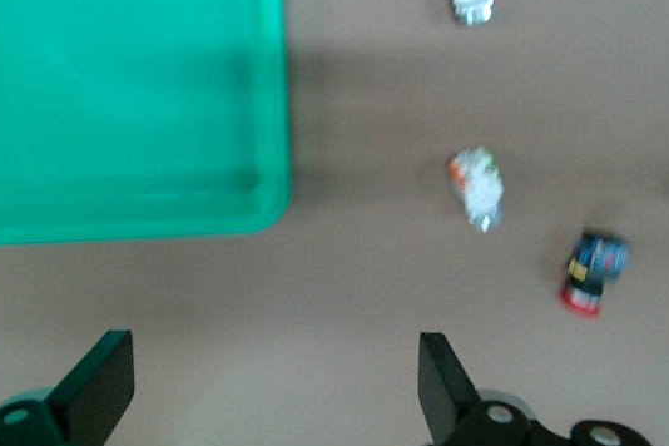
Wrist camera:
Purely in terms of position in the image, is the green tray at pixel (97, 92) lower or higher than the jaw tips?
higher
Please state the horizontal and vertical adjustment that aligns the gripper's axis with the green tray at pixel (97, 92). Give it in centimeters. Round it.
left 16, up 10
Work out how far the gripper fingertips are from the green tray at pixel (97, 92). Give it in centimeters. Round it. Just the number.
29
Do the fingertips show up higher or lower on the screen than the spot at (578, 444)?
higher
